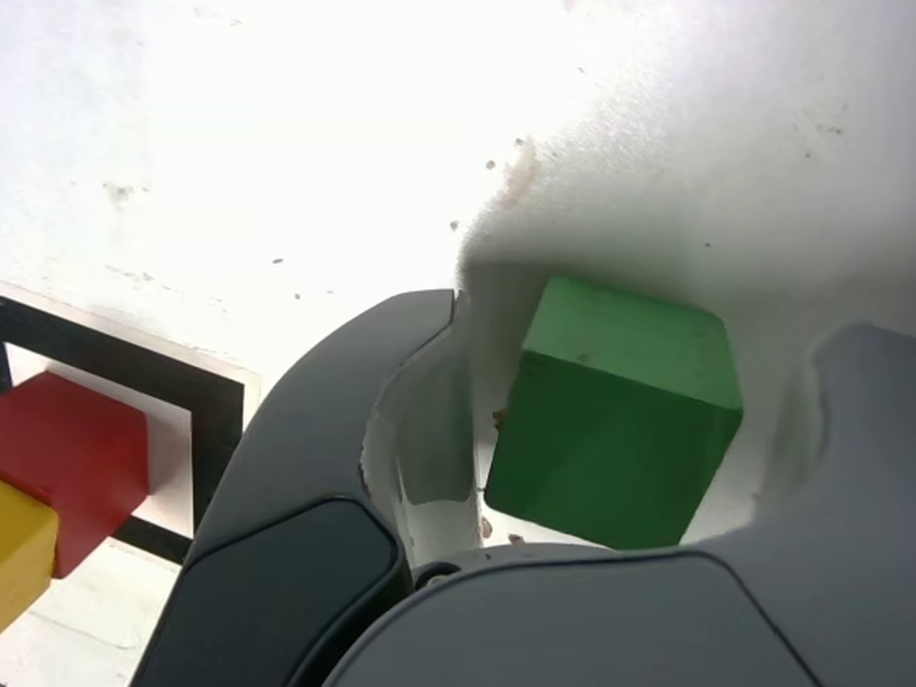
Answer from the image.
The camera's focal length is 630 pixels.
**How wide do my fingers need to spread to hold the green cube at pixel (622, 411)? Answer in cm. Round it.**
4

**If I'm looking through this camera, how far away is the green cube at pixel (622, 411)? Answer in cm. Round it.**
11

